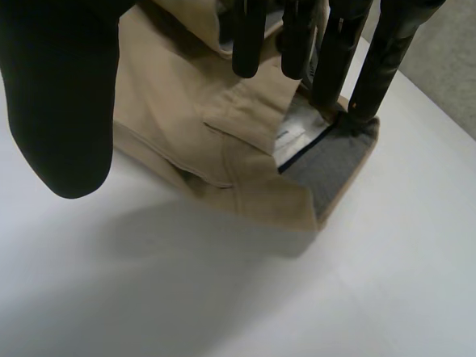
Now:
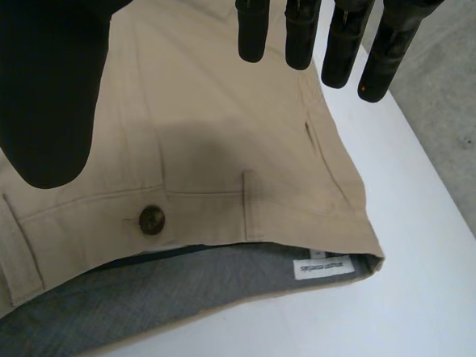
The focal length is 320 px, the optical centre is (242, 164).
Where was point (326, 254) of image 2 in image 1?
moved
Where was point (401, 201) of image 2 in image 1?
[447, 166]
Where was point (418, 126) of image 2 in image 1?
[437, 95]
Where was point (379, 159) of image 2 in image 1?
[408, 127]
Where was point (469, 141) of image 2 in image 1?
out of view
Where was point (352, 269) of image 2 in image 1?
moved
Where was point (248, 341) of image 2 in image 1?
[317, 338]
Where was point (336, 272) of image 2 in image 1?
moved
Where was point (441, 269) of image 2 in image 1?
out of view
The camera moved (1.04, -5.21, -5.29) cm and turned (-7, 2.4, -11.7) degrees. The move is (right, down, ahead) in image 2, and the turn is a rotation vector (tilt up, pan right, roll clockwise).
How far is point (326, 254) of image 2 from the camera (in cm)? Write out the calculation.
Match in image 1: it moved, so can't triangulate
Depth ~ 31.4 cm
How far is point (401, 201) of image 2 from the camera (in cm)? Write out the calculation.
Match in image 1: (447, 166)
Lens distortion: small
With the camera's turn undone = (447, 166) rotated by (7, -2.4, 11.7) degrees = (428, 167)
Parallax in y = 167 - 201 = -34 px
Pixels from centre = 167 - 164 = 3 px
Depth = (focal length * move down - pixels from centre * move ahead) / parallax = (320 * (-5.21) - 3 * (-5.29)) / (-34) = (-1667.2 - (-15.87)) / (-34) = -1651.33 / (-34) = 48.6 cm
